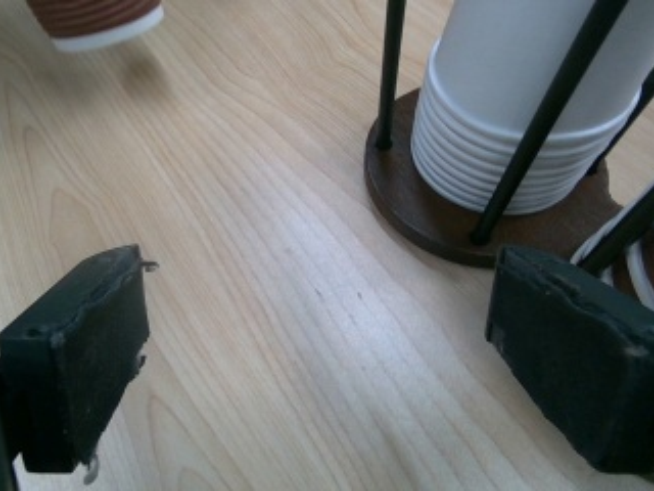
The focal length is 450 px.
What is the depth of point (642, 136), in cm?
22.1
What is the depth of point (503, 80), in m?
0.14
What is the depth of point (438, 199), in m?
0.20
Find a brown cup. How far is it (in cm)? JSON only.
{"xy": [84, 25], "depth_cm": 21.5}
